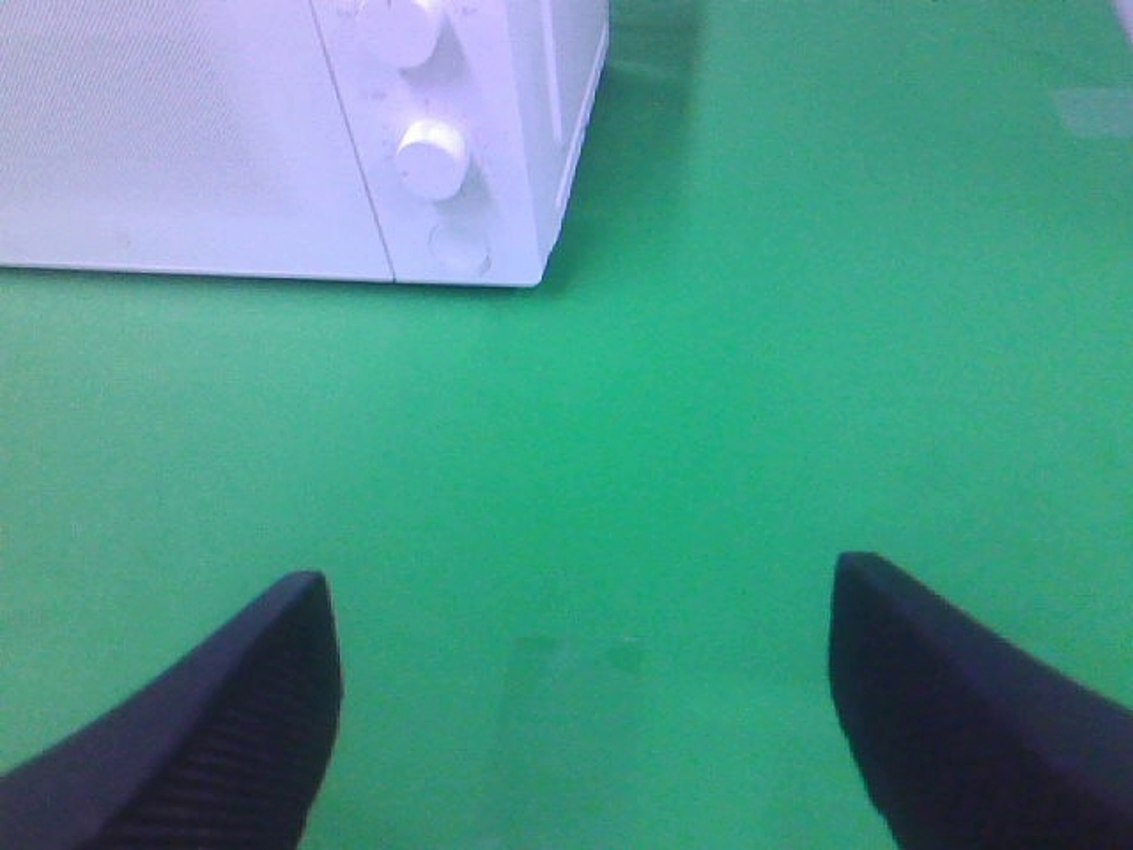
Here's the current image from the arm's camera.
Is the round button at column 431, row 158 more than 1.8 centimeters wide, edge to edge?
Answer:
yes
